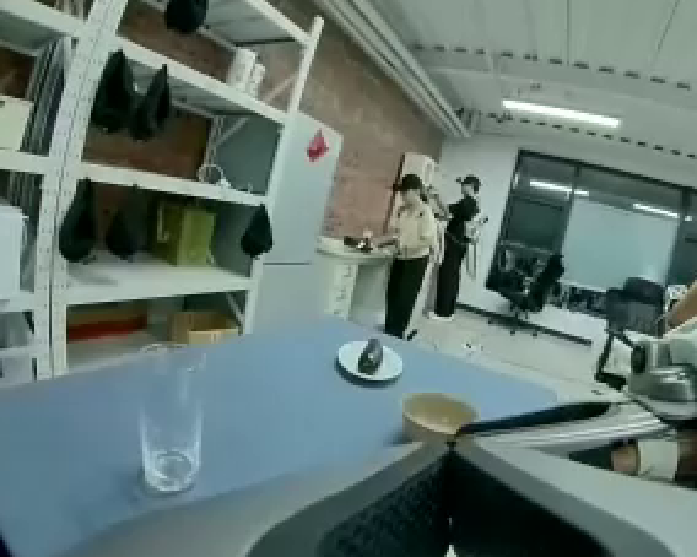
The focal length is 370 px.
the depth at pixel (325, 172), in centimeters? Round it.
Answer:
224 cm.
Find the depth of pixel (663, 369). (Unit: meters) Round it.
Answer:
0.15 m.
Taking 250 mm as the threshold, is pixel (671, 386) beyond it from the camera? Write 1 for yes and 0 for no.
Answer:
0
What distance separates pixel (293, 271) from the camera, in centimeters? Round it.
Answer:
228 cm.
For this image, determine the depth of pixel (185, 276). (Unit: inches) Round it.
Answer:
68 in.
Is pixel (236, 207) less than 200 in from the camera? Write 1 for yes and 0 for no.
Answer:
1
